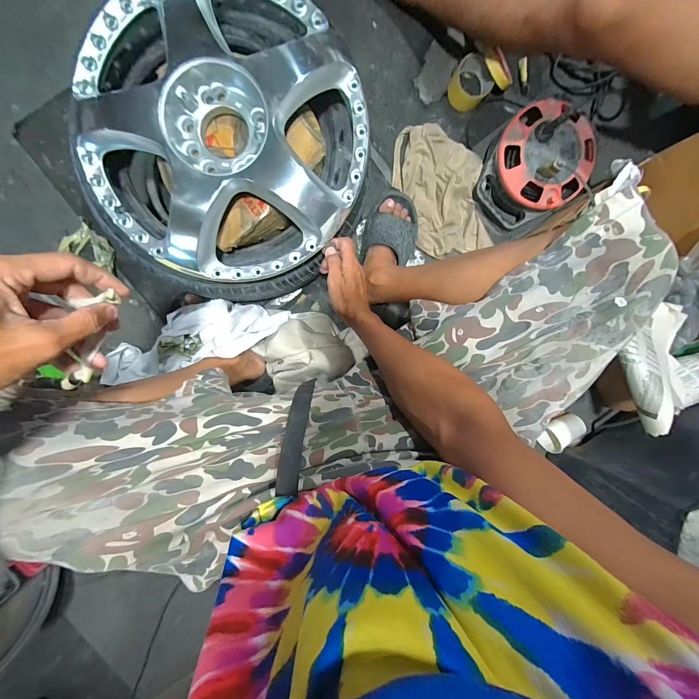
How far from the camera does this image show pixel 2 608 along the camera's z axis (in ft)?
2.198

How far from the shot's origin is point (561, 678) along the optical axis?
0.137 meters

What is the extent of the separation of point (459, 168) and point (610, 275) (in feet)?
1.590

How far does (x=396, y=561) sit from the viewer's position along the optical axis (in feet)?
0.657

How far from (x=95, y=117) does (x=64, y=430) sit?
1.713 ft

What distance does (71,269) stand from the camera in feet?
0.761

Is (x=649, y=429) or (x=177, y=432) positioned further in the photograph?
(x=649, y=429)

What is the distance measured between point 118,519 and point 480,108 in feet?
3.200

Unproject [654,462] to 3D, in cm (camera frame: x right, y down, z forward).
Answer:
(56.9, 21.2, 58.1)

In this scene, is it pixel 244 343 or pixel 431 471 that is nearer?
pixel 431 471

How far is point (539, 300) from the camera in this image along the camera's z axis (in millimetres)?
353

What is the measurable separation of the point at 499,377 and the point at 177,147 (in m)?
0.570

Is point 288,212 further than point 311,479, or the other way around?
point 288,212

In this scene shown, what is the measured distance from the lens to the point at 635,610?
142mm

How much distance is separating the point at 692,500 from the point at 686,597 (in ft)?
1.697

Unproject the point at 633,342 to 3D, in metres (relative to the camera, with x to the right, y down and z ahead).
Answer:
(0.530, -0.013, 0.580)

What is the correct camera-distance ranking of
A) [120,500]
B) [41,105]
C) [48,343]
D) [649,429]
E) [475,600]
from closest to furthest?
1. [475,600]
2. [48,343]
3. [120,500]
4. [649,429]
5. [41,105]

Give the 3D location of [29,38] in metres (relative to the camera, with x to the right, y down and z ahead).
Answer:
(-0.654, -0.636, 0.635)

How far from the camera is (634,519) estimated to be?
0.523 metres

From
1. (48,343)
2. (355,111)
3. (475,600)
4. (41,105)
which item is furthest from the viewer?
(41,105)

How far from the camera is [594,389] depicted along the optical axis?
776 millimetres

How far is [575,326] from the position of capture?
33.3 centimetres
